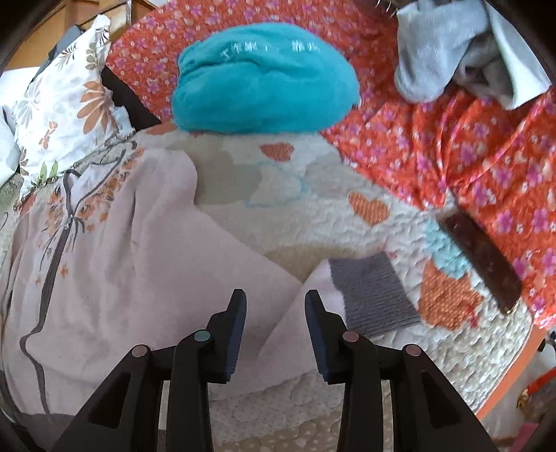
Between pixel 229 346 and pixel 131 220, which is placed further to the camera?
pixel 131 220

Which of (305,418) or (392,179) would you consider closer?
(305,418)

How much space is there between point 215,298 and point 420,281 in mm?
191

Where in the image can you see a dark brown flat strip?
(480, 257)

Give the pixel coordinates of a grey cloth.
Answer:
[438,52]

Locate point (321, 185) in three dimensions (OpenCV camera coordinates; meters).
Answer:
(0.061, -0.069, 0.266)

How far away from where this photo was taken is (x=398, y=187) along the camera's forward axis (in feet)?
0.830

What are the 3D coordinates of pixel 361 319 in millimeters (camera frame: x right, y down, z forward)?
(71, 65, 157)

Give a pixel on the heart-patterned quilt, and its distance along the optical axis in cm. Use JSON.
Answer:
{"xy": [299, 216], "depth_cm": 23.4}

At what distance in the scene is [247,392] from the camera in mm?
124

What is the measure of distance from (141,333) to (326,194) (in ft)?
0.810

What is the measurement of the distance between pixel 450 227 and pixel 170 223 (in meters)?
0.343

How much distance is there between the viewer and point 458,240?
19.3cm

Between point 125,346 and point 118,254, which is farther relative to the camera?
point 118,254

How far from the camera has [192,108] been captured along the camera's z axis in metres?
0.301

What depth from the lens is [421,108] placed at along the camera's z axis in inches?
10.07

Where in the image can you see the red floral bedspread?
(469, 146)

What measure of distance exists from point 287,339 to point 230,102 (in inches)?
13.29

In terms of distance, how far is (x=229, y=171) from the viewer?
28.1cm

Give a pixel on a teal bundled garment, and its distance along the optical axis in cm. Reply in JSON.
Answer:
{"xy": [264, 80], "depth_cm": 27.2}

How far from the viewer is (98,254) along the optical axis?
0.190 metres

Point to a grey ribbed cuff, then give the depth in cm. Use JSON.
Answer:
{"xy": [372, 296], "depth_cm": 16.9}

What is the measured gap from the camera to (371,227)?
0.718 ft
